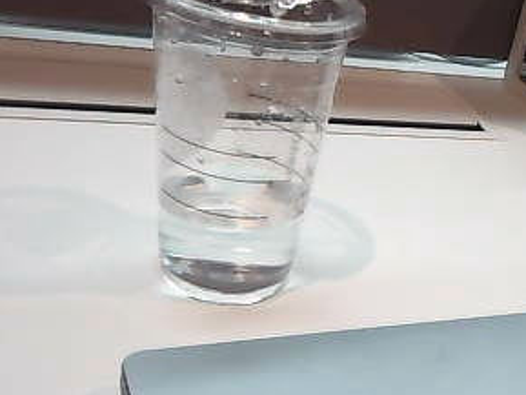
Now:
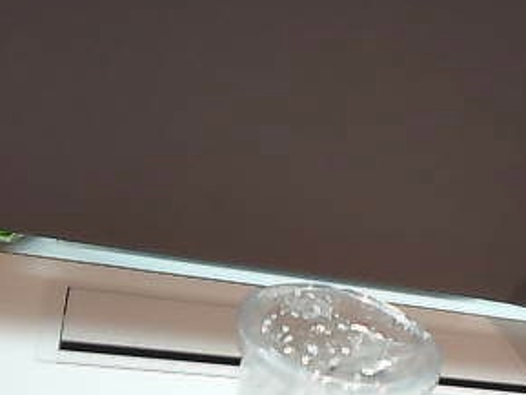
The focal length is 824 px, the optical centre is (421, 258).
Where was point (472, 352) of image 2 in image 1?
[417, 100]
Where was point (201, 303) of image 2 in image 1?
[126, 67]
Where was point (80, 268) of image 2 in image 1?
out of view
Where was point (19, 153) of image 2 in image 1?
out of view
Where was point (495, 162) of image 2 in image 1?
out of view
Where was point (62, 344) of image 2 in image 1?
out of view
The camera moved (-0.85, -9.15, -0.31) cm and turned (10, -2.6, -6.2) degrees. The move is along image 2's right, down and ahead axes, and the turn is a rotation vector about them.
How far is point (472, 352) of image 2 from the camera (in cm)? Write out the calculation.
Same point in image 1: (417, 100)
Lens distortion: small
With the camera's turn undone = (417, 100) rotated by (-10, 2.6, 6.2) degrees = (463, 248)
Disparity in y = 248 - 352 = -104 px
Pixels from centre = 248 - 258 = -10 px
Depth = (focal length · move down - pixels from centre · move ahead) / disparity = (824 · (-9.15) - (-10) · (-0.31)) / (-104) = (-7539.6 - 3.1) / (-104) = -7542.7 / (-104) = 72.5 cm
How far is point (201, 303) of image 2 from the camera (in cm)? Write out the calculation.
Same point in image 1: (126, 67)
Lens distortion: small
With the camera's turn undone = (126, 67) rotated by (-10, 2.6, 6.2) degrees = (189, 188)
Disparity in y = 188 - 303 = -115 px
Pixels from centre = 188 - 258 = -70 px
Depth = (focal length · move down - pixels from centre · move ahead) / disparity = (824 · (-9.15) - (-70) · (-0.31)) / (-115) = (-7539.6 - 21.7) / (-115) = -7561.3 / (-115) = 65.8 cm
